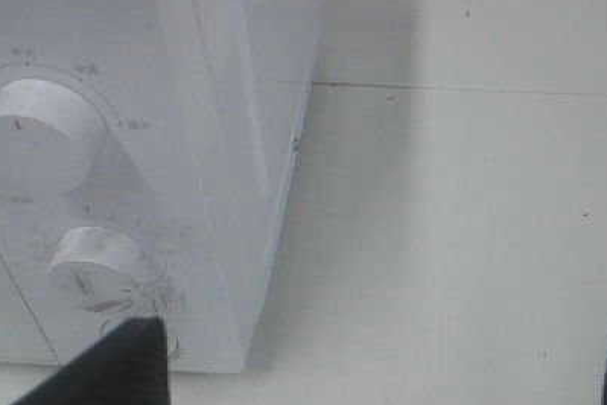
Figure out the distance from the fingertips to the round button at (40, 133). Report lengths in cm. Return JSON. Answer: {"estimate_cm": 17.5}
